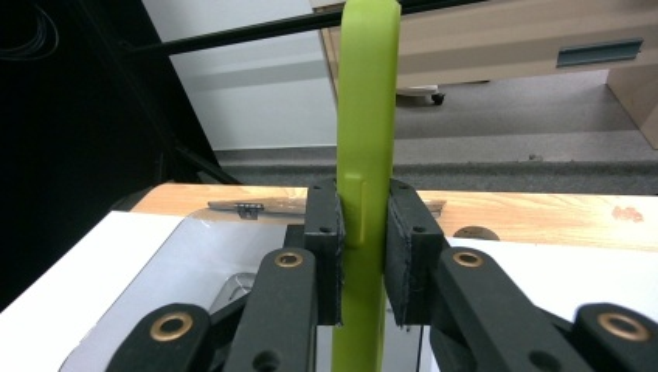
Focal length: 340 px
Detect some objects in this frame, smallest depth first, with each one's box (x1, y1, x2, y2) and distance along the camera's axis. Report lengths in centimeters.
1. beige cabinet: [323, 0, 658, 133], 116.6 cm
2. black metal frame: [70, 0, 486, 184], 126.5 cm

